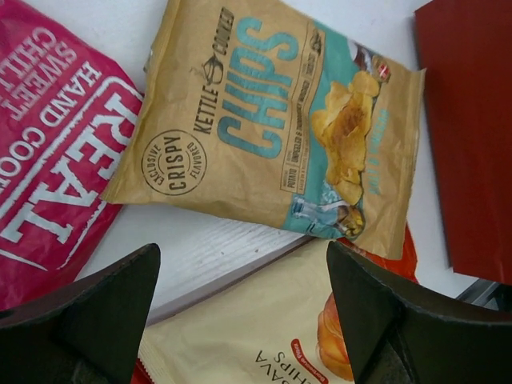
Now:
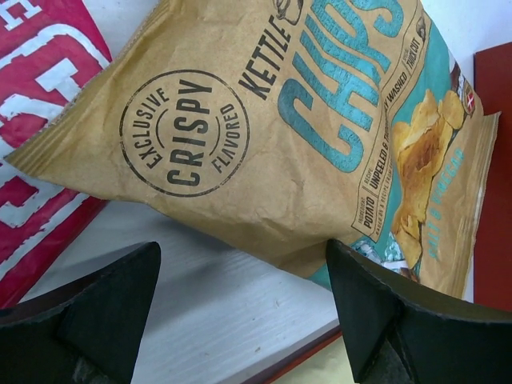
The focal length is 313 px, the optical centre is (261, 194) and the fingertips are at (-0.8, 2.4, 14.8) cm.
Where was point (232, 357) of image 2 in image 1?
[240, 255]
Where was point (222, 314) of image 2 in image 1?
[230, 229]
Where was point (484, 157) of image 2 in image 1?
[416, 106]
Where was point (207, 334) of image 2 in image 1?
[222, 241]
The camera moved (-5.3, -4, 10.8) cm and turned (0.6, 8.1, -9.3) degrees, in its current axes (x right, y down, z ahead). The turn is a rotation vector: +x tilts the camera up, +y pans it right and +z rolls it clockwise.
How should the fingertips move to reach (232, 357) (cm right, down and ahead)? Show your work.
Match in image 1: (240, 255)
Lens distortion: small
Without the rotation = (240, 255) rotated by (-0.6, -8.1, 9.3) degrees = (185, 252)
Shift in y = 252 − 357 = -105 px
Pixels from centre = 252 − 194 = 58 px
Depth = (focal length × move down − pixels from centre × move ahead) / shift = (313 × (-4) − 58 × 10.8) / (-105) = (-1252 − 626.4) / (-105) = -1878.4 / (-105) = 17.9 cm
Right of the camera = (x − centre x) × depth / focal length = (232 − 261) × 17.9 / 313 = -1.7 cm
Down from the camera = (y − centre y) × depth / focal length = (357 − 194) × 17.9 / 313 = 9.3 cm
Offset = (right, down, depth) − fingertips = (-1.7, 9.3, 17.9) − (-0.8, 2.4, 14.8) = (-0.9, 6.9, 3.1) cm
If I closed now, would that point be between the fingertips? no
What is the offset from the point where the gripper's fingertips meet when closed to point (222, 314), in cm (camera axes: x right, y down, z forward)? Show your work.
Match in image 1: (230, 229)
Lens distortion: small
Without the rotation = (230, 229) rotated by (-0.6, -8.1, 9.3) degrees = (179, 224)
Shift in y = 224 − 314 = -90 px
Pixels from centre = 224 − 194 = 30 px
Depth = (focal length × move down − pixels from centre × move ahead) / shift = (313 × (-4) − 30 × 10.8) / (-90) = (-1252 − 324) / (-90) = -1576 / (-90) = 17.5 cm
Right of the camera = (x − centre x) × depth / focal length = (222 − 261) × 17.5 / 313 = -2.2 cm
Down from the camera = (y − centre y) × depth / focal length = (314 − 194) × 17.5 / 313 = 6.7 cm
Offset = (right, down, depth) − fingertips = (-2.2, 6.7, 17.5) − (-0.8, 2.4, 14.8) = (-1.4, 4.3, 2.7) cm
If I closed now, would that point be between the fingertips? no
